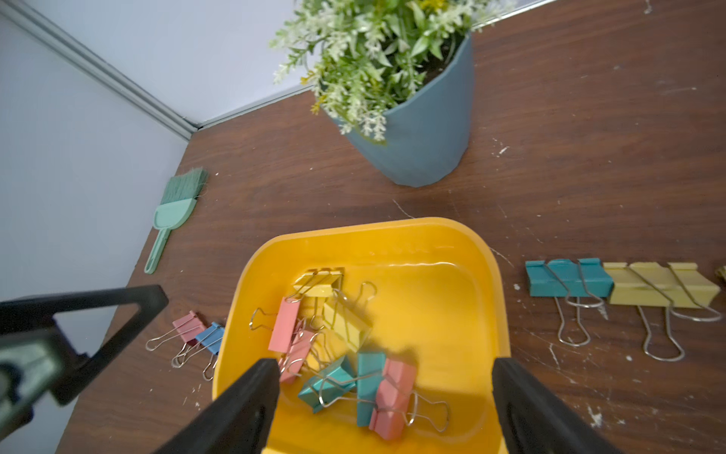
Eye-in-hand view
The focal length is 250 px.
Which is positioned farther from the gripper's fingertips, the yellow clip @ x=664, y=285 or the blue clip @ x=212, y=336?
The blue clip.
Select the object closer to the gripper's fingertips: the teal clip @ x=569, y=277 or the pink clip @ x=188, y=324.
The teal clip.
